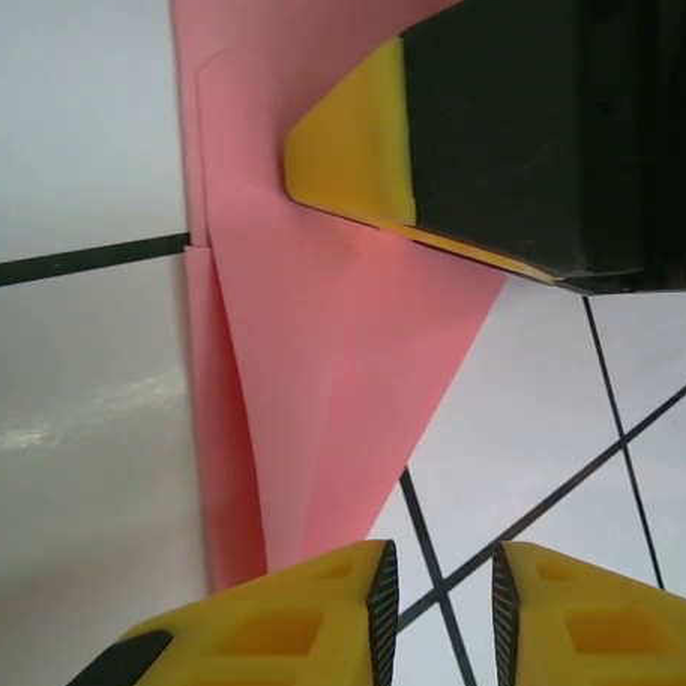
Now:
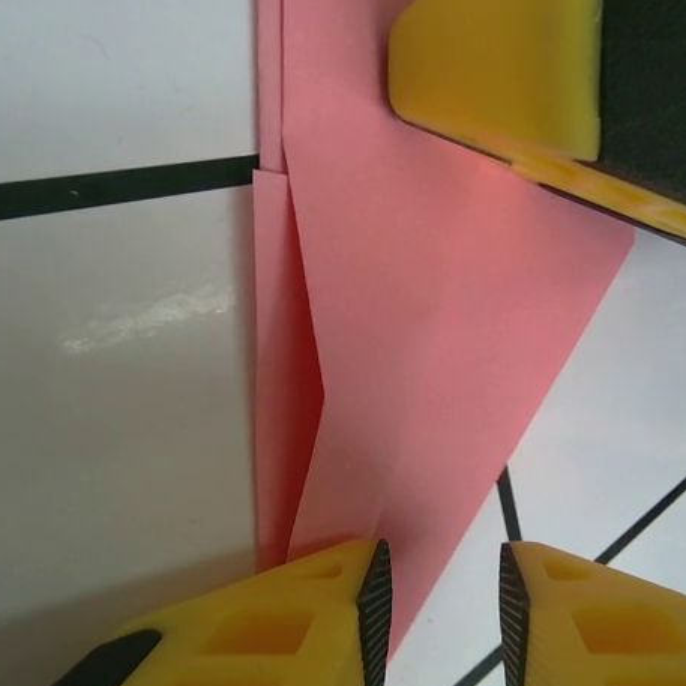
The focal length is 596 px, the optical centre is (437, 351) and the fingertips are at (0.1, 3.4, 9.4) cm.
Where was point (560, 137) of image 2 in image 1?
[390, 211]
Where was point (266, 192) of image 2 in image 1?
[196, 262]
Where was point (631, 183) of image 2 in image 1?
[445, 238]
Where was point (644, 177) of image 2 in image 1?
[448, 233]
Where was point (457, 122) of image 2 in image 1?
[333, 203]
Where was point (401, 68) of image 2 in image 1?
[292, 167]
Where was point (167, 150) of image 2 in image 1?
[122, 233]
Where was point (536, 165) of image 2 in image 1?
[390, 226]
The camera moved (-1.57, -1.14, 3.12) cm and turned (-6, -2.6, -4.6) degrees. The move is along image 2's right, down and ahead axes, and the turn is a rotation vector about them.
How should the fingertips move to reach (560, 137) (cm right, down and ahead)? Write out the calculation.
Same point in image 1: (390, 211)
Lens distortion: small
Without the rotation = (390, 211) rotated by (6, 2.6, 4.6) degrees = (430, 141)
Shift in x = 430 − 560 = -130 px
Pixels from centre = 430 − 437 = -7 px
Depth = (focal length × move right − pixels from centre × move ahead) / shift = (596 × (-1.57) − (-7) × 3.12) / (-130) = (-935.72 − (-21.84)) / (-130) = -913.88 / (-130) = 7.0 cm
Right of the camera = (x − centre x) × depth / focal length = (560 − 437) × 7.0 / 596 = 1.4 cm
Down from the camera = (y − centre y) × depth / focal length = (137 − 351) × 7.0 / 596 = -2.5 cm
From the fingertips = (right, down, depth) − fingertips = (1.4, -2.5, 7.0) − (0.1, 3.4, 9.4) = (1.3, -5.9, -2.4) cm
Between the fingers? no
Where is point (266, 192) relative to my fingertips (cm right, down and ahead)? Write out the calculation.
Same point in image 1: (196, 262)
Lens distortion: small
Without the rotation = (196, 262) rotated by (6, 2.6, 4.6) degrees = (232, 181)
Shift in x = 232 − 266 = -34 px
Pixels from centre = 232 − 437 = -205 px
Depth = (focal length × move right − pixels from centre × move ahead) / shift = (596 × (-1.57) − (-205) × 3.12) / (-34) = (-935.72 − (-639.6)) / (-34) = -296.12 / (-34) = 8.7 cm
Right of the camera = (x − centre x) × depth / focal length = (266 − 437) × 8.7 / 596 = -2.5 cm
Down from the camera = (y − centre y) × depth / focal length = (192 − 351) × 8.7 / 596 = -2.3 cm
From the fingertips = (right, down, depth) − fingertips = (-2.5, -2.3, 8.7) − (0.1, 3.4, 9.4) = (-2.6, -5.7, -0.7) cm
Between the fingers? no
